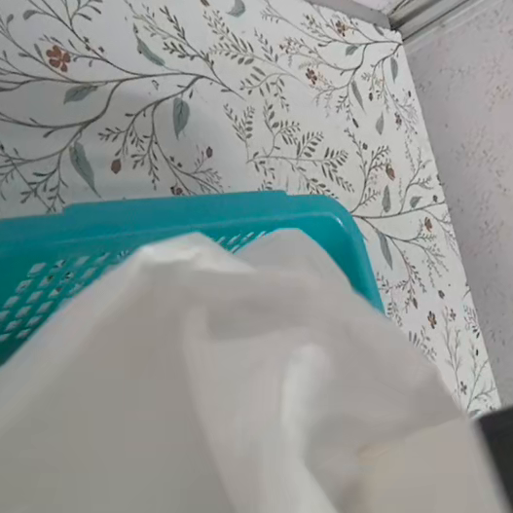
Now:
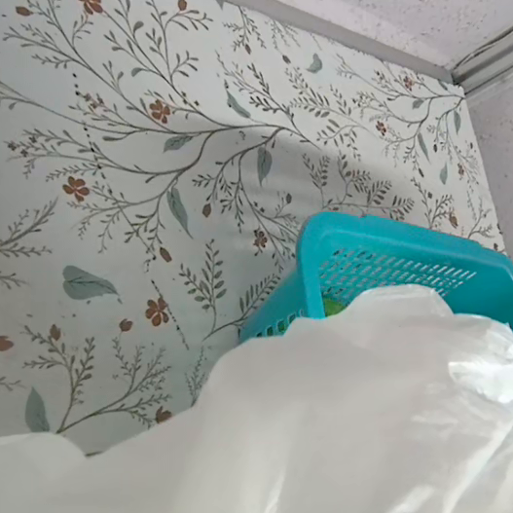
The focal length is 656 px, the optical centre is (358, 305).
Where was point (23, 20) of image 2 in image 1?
out of view
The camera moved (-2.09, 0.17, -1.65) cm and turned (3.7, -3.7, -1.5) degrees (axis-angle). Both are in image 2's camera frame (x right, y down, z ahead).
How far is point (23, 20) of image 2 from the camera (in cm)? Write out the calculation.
Match in image 1: out of view, so can't triangulate
Depth ≈ 37.6 cm
